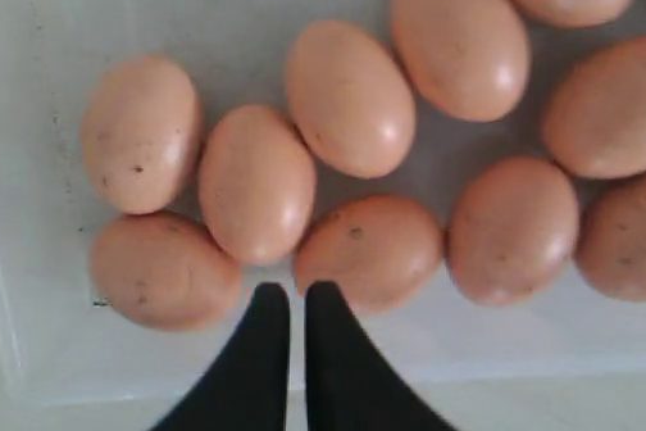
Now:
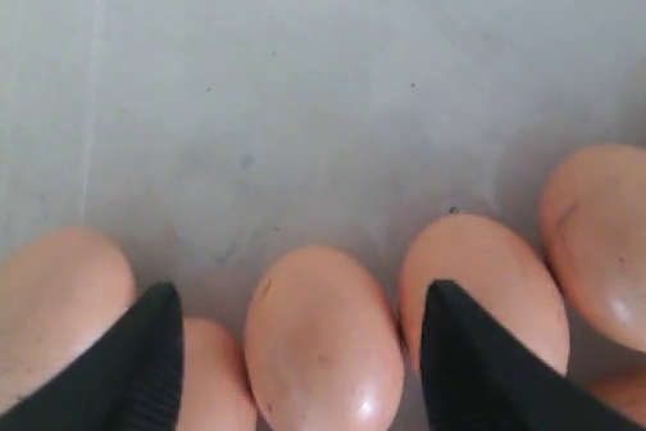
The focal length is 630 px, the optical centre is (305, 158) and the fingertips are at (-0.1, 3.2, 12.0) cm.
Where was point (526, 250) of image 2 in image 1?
out of view
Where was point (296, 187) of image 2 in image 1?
[296, 2]
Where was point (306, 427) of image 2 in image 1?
[350, 153]
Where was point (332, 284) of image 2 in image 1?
[340, 38]
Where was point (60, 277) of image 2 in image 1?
[142, 82]
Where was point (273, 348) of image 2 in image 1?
[310, 99]
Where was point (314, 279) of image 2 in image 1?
[326, 38]
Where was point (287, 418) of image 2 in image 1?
[334, 149]
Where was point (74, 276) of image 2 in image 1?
[151, 80]
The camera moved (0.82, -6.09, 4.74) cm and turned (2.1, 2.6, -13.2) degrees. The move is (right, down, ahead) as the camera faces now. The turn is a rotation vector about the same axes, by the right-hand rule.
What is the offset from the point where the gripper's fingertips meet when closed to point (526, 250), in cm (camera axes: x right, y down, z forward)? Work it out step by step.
Match in image 1: out of view, so can't triangulate
Depth: about 16.2 cm
Right of the camera = (x - centre x) * depth / focal length = (526 - 305) * 16.2 / 630 = 5.7 cm
Down from the camera = (y - centre y) * depth / focal length = (250 - 158) * 16.2 / 630 = 2.4 cm
From the fingertips = (right, down, depth) - fingertips = (5.7, 2.4, 16.2) - (-0.1, 3.2, 12.0) = (5.8, -0.8, 4.2) cm
If I closed now, would that point be between the fingertips? no
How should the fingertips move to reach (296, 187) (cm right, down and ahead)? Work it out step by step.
Match in image 1: (296, 2)
Lens distortion: small
Corrected for the turn = (296, 2) rotated by (-2.1, -2.6, 13.2) degrees = (301, 25)
Disparity in y = 25 - 187 = -162 px
Pixels from centre = 25 - 158 = -133 px
Depth = (focal length * move down - pixels from centre * move ahead) / disparity = (630 * (-6.09) - (-133) * 4.74) / (-162) = (-3836.7 - (-630.42)) / (-162) = -3206.28 / (-162) = 19.8 cm
Right of the camera = (x - centre x) * depth / focal length = (296 - 305) * 19.8 / 630 = -0.3 cm
Down from the camera = (y - centre y) * depth / focal length = (187 - 158) * 19.8 / 630 = 0.9 cm
From the fingertips = (right, down, depth) - fingertips = (-0.3, 0.9, 19.8) - (-0.1, 3.2, 12.0) = (-0.2, -2.3, 7.8) cm
If I closed now, would that point be between the fingertips? no
